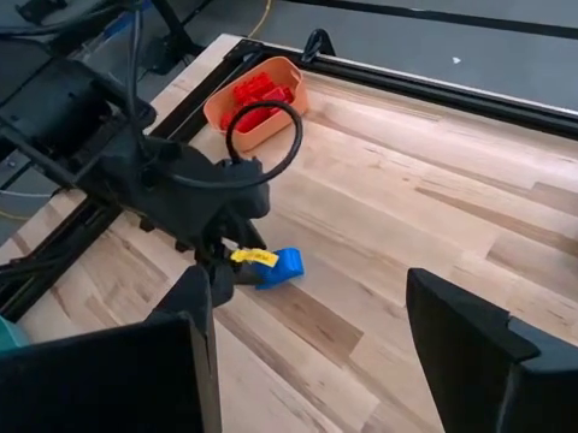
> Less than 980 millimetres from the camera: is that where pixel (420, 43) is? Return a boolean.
False
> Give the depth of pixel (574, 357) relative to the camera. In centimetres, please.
5.8
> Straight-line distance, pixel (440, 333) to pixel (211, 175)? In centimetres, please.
22.9
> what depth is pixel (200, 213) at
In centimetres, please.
28.9
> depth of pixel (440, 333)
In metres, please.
0.083
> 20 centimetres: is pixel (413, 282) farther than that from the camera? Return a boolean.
False
